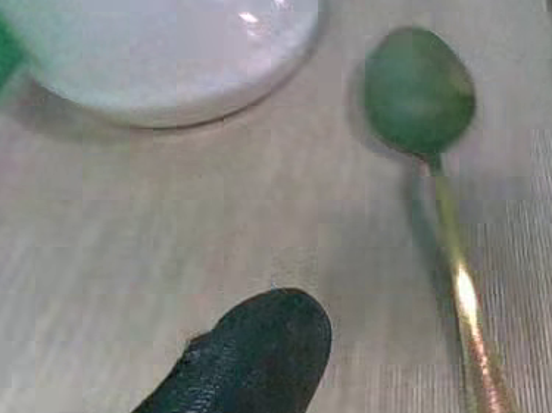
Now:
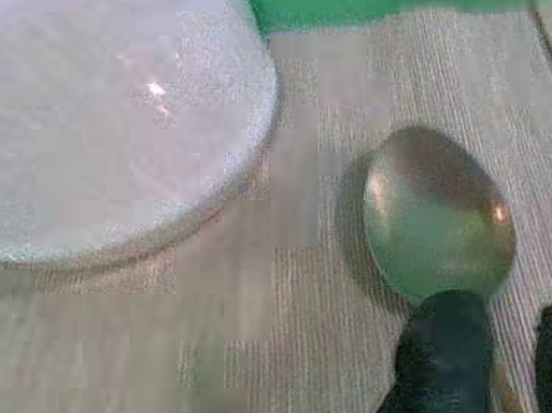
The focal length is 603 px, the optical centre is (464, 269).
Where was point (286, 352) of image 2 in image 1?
[293, 194]
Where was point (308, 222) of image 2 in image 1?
[330, 111]
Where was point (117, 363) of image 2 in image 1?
[171, 187]
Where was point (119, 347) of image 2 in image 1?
[176, 177]
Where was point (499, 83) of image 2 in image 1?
[504, 27]
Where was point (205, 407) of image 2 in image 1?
[227, 223]
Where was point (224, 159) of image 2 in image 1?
[266, 38]
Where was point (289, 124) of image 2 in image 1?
[331, 44]
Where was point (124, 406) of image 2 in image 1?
[171, 215]
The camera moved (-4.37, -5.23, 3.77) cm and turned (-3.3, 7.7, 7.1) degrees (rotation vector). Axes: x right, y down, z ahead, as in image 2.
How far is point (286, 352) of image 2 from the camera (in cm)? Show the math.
Same point in image 1: (293, 194)
Lens distortion: small
Without the rotation = (293, 194) rotated by (3.3, -7.7, -7.1) degrees = (189, 182)
Shift in y = 182 - 352 = -170 px
Pixels from centre = 182 - 269 = -87 px
Depth = (focal length × move down - pixels from centre × move ahead) / shift = (603 × (-5.23) - (-87) × 3.77) / (-170) = (-3153.69 - (-327.99)) / (-170) = -2825.7 / (-170) = 16.6 cm
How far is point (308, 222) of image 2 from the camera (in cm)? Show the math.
Same point in image 1: (330, 111)
Lens distortion: small
Without the rotation = (330, 111) rotated by (3.3, -7.7, -7.1) degrees = (217, 90)
Shift in y = 90 - 222 = -132 px
Pixels from centre = 90 - 269 = -179 px
Depth = (focal length × move down - pixels from centre × move ahead) / shift = (603 × (-5.23) - (-179) × 3.77) / (-132) = (-3153.69 - (-674.83)) / (-132) = -2478.86 / (-132) = 18.8 cm
